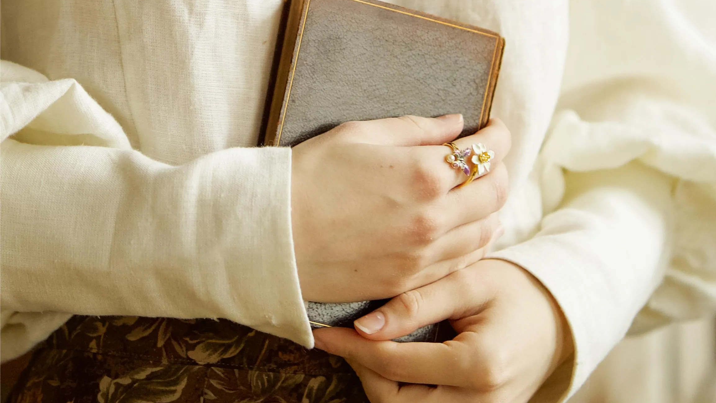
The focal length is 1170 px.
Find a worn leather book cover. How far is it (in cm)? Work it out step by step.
Location: (372, 82)
Edges: (351, 325), (380, 2)
Size in pixels = sqrt((380 - 351)^2 + (325 - 2)^2) = 324 px
Physical size: about 16.0 cm
Distance from the camera = focal length * physical size / size in pixels = 1170 * 16.0 / 324 = 57.8 cm
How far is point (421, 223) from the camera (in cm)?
55.1
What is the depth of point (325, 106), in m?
0.57
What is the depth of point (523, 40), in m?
0.64
